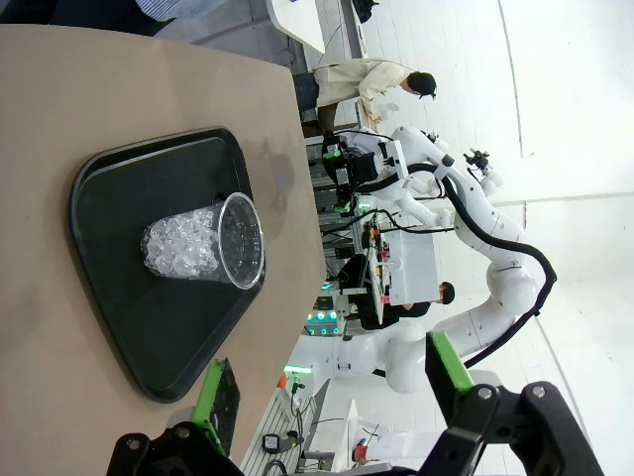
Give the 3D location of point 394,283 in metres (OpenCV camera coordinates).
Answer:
(0.534, 0.197, 2.704)

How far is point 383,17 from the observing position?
353.7 centimetres

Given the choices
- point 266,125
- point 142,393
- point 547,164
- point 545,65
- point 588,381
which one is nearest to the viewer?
point 142,393

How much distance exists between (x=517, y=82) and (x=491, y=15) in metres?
0.879

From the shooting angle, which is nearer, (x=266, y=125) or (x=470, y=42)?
(x=266, y=125)

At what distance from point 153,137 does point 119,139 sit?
5.6 cm

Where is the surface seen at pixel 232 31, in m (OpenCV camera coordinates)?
(-0.287, -0.697, 0.924)

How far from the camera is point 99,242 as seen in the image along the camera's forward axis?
283mm

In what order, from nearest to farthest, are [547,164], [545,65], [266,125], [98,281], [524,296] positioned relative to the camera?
[98,281], [266,125], [524,296], [545,65], [547,164]

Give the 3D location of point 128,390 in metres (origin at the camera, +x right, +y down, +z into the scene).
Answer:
(-0.198, 0.133, 0.304)

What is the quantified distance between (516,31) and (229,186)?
4.409 m

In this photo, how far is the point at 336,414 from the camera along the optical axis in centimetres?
308.2

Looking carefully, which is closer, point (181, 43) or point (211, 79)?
point (181, 43)

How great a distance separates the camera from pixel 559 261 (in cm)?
410.2

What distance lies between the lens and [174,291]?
39.1cm

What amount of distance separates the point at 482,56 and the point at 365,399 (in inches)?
157.30

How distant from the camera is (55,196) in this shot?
0.235 metres

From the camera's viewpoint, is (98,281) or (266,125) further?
(266,125)

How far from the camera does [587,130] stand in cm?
339.5

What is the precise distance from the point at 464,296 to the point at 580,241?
1.804 m

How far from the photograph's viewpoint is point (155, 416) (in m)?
0.334

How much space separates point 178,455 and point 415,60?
4458mm

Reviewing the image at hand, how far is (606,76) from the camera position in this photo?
3012mm
